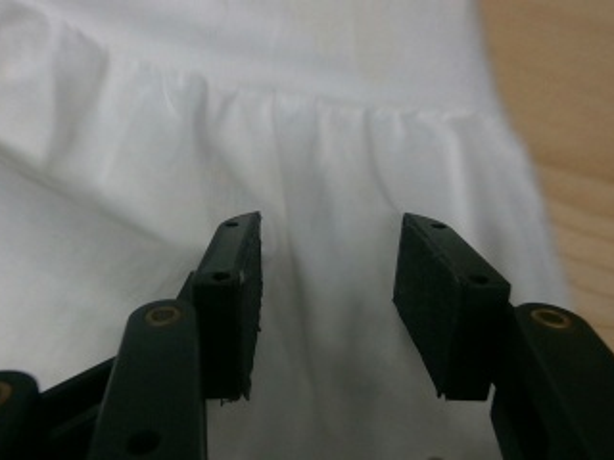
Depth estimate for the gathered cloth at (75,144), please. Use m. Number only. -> 0.121
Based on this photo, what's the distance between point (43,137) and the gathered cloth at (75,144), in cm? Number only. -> 1.0
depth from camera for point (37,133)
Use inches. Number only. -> 4.7
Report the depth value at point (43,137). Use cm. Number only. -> 12.0
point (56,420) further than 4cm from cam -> Yes
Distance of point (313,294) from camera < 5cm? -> No
